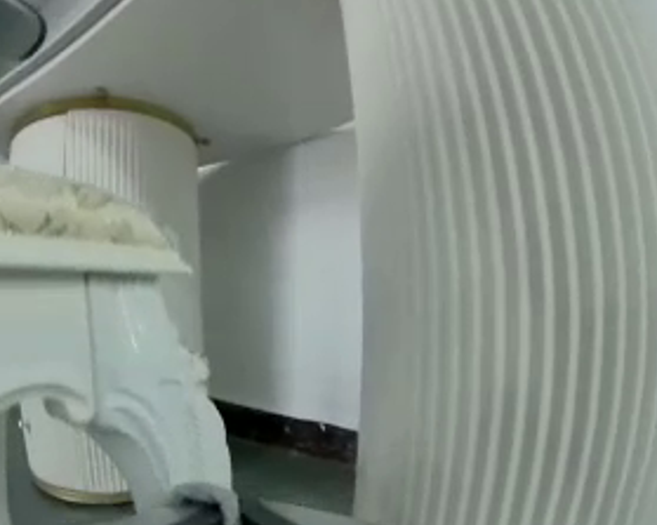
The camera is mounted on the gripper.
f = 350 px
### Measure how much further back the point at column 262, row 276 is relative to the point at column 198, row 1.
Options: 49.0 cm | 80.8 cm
49.0 cm

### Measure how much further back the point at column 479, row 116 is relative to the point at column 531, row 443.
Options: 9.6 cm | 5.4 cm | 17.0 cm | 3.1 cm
3.1 cm

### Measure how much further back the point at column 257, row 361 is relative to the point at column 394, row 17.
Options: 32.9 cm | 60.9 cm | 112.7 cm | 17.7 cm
60.9 cm

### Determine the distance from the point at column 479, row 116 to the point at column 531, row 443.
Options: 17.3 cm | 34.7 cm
17.3 cm

